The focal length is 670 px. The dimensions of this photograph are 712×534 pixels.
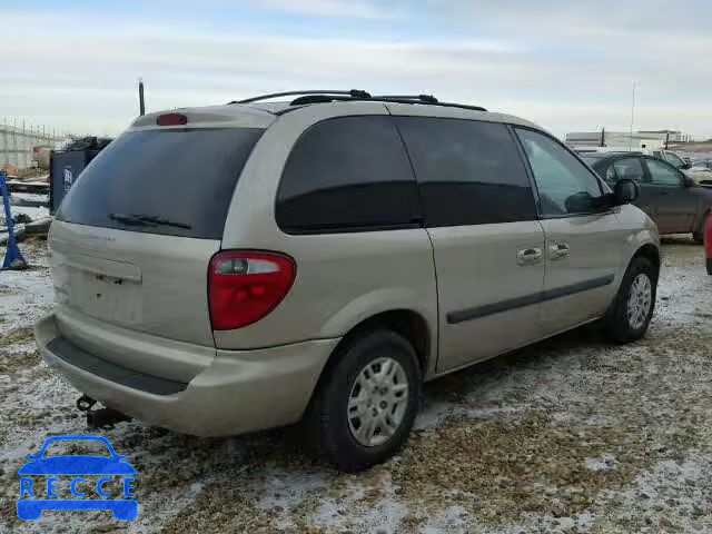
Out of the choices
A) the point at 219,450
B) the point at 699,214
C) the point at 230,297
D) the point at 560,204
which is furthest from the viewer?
the point at 699,214

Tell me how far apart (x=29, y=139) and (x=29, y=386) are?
153ft

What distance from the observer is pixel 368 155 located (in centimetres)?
318

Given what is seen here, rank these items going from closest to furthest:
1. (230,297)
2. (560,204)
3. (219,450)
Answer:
(230,297) < (219,450) < (560,204)

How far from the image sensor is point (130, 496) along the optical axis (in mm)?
2932

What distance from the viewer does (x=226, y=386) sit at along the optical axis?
2596mm

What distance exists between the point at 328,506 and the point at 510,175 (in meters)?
2.14

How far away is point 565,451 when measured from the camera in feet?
11.1

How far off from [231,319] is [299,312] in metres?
0.28

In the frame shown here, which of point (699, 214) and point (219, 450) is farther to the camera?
point (699, 214)

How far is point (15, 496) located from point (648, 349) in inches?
168

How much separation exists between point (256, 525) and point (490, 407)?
171cm

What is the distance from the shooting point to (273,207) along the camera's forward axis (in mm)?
2711

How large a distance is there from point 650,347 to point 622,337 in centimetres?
24

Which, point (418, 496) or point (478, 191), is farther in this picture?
point (478, 191)

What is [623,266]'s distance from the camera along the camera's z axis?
488cm

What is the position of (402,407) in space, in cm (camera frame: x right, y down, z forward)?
(22, 68, 324)

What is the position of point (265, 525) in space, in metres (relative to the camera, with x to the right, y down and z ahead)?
(-0.37, 1.05, 2.73)

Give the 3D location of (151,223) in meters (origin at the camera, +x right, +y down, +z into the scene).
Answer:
(-0.86, -0.19, 2.83)

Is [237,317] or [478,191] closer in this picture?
[237,317]

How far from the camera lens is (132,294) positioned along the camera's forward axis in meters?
2.82

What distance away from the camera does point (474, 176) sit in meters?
3.68

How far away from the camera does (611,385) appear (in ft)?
14.2
